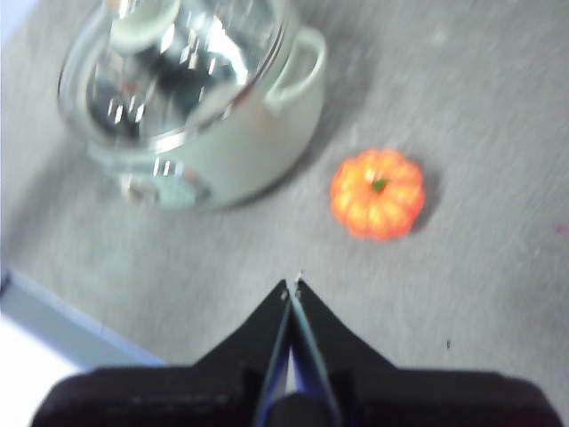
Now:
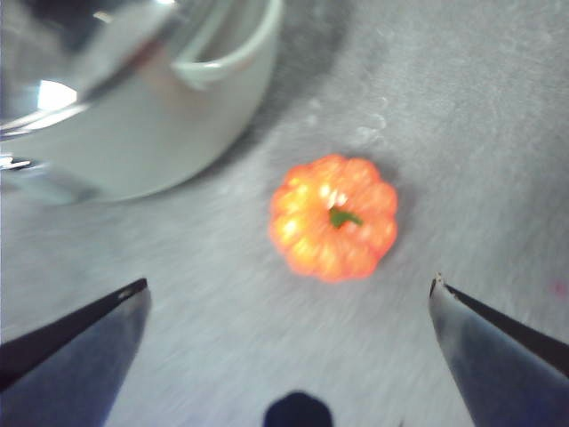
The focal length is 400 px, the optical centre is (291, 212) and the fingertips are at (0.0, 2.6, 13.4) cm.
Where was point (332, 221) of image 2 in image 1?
[374, 189]
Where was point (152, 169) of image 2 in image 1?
[247, 173]
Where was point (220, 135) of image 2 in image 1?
[288, 153]
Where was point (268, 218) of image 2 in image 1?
[328, 206]
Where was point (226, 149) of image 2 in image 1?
[292, 166]
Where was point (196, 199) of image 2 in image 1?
[274, 203]
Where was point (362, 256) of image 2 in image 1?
[399, 211]
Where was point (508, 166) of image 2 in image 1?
[506, 150]
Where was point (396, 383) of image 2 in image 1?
[441, 312]
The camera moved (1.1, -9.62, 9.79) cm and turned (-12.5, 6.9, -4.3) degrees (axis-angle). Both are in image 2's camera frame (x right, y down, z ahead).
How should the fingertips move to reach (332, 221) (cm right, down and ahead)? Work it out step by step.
Same point in image 1: (374, 189)
Lens distortion: small
With the camera's turn undone = (374, 189) rotated by (12.5, -6.9, 4.3) degrees = (331, 105)
Disparity in y = 105 - 221 = -116 px
Pixels from centre = 105 - 212 = -107 px
Depth = (focal length * move down - pixels from centre * move ahead) / disparity = (400 * (-9.62) - (-107) * 9.79) / (-116) = (-3848 - (-1047.53)) / (-116) = -2800.47 / (-116) = 24.1 cm
Right of the camera = (x - centre x) * depth / focal length = (332 - 291) * 24.1 / 400 = 2.5 cm
Down from the camera = (y - centre y) * depth / focal length = (221 - 212) * 24.1 / 400 = 0.5 cm
From the fingertips = (right, down, depth) - fingertips = (2.5, 0.5, 24.1) - (0.0, 2.6, 13.4) = (2.5, -2.1, 10.7) cm
Is that point where the fingertips would close? no
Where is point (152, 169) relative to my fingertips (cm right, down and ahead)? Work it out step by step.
Same point in image 1: (247, 173)
Lens distortion: small
With the camera's turn undone = (247, 173) rotated by (12.5, -6.9, 4.3) degrees = (201, 74)
Disparity in y = 74 - 169 = -95 px
Pixels from centre = 74 - 212 = -138 px
Depth = (focal length * move down - pixels from centre * move ahead) / disparity = (400 * (-9.62) - (-138) * 9.79) / (-95) = (-3848 - (-1351.02)) / (-95) = -2496.98 / (-95) = 26.3 cm
Right of the camera = (x - centre x) * depth / focal length = (152 - 291) * 26.3 / 400 = -9.1 cm
Down from the camera = (y - centre y) * depth / focal length = (169 - 212) * 26.3 / 400 = -2.8 cm
From the fingertips = (right, down, depth) - fingertips = (-9.1, -2.8, 26.3) - (0.0, 2.6, 13.4) = (-9.1, -5.4, 12.9) cm
Is that point where the fingertips would close? no
